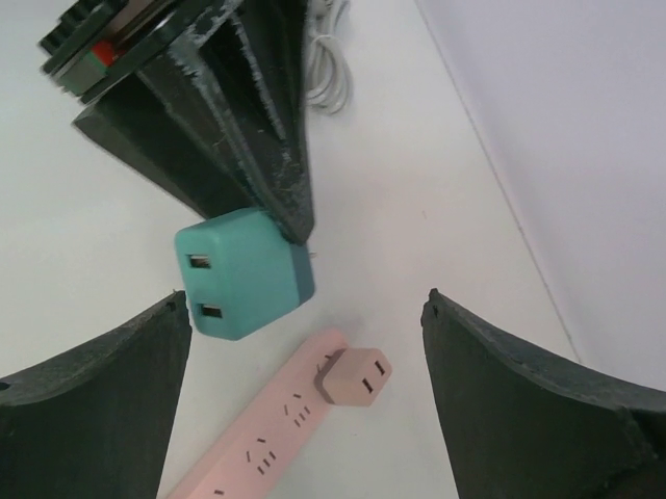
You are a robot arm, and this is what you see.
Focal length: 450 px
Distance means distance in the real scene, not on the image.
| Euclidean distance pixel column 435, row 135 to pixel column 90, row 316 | 47 cm |
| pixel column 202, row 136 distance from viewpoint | 14 cm |
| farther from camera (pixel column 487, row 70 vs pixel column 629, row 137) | pixel column 487, row 70 |
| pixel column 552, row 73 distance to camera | 59 cm |
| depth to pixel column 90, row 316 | 30 cm |
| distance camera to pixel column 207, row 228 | 15 cm |
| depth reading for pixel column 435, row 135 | 60 cm |
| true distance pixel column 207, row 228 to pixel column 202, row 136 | 3 cm |
